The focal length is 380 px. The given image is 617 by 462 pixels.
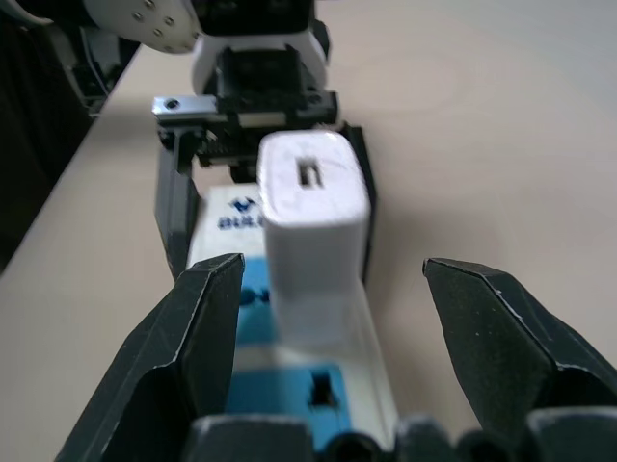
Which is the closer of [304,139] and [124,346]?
[124,346]

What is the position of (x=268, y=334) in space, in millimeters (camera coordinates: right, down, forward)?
(-10, 30, 110)

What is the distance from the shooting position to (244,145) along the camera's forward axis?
17.9 cm

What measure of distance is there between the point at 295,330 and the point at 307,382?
0.046ft

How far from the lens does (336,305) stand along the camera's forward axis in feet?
0.33

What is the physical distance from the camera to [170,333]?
0.06 m

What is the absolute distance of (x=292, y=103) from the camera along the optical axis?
0.16 m

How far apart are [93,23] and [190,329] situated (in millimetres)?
229

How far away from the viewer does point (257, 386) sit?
0.326 ft

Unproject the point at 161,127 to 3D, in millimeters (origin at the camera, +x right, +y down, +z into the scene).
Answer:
(-60, -44, 160)

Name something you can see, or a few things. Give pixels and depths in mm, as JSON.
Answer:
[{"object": "small white boxy charger", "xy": [314, 207], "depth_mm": 89}]

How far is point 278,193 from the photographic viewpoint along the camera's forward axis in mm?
92

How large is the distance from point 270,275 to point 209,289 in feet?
0.07

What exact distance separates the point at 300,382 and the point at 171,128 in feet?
0.38

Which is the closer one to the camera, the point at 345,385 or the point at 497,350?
the point at 497,350

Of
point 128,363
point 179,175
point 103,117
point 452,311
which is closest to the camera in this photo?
point 128,363

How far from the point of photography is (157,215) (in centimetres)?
14.5

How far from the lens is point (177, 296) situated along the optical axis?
2.85 inches
